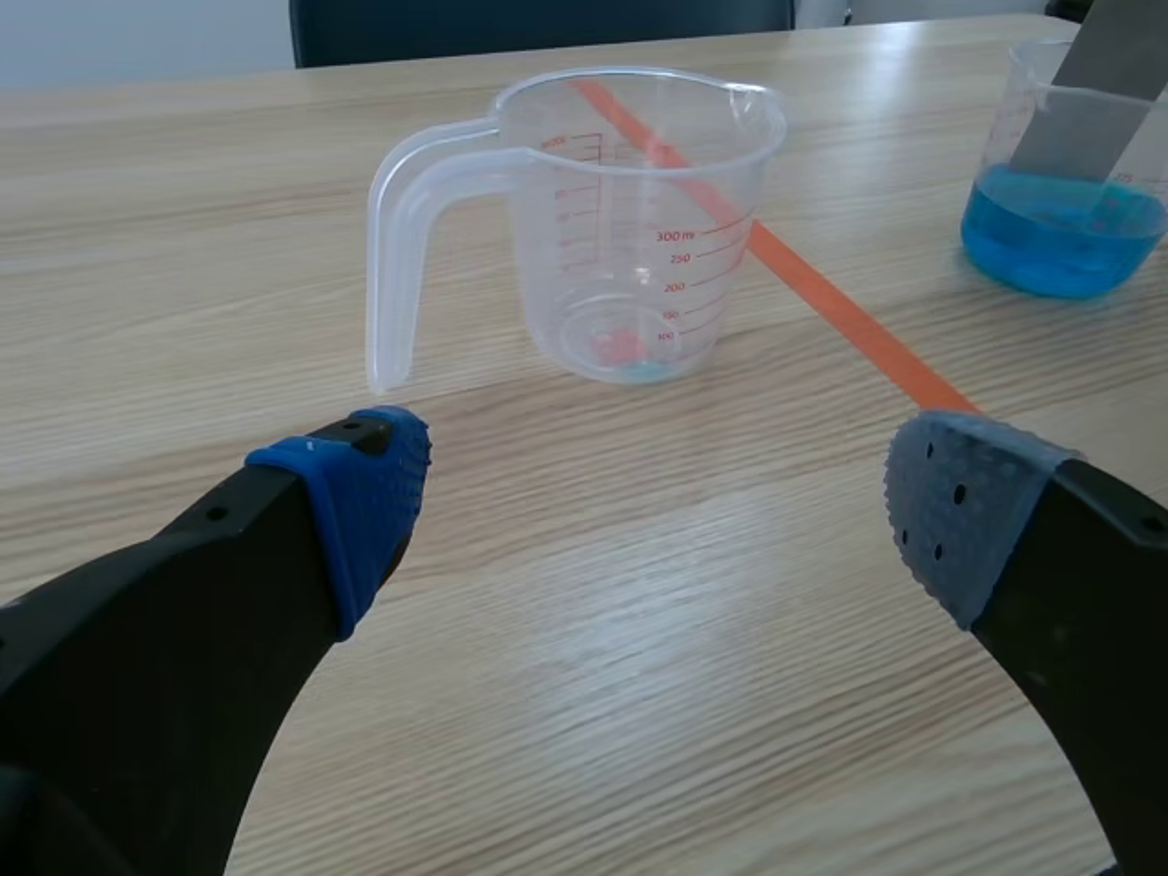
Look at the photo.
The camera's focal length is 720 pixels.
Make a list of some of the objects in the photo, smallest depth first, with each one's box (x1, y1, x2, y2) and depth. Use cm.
1. clear plastic measuring cup: [367, 68, 787, 391]; 19.9 cm
2. beaker with blue liquid: [962, 42, 1168, 297]; 28.8 cm
3. orange tape strip: [575, 82, 978, 412]; 30.2 cm

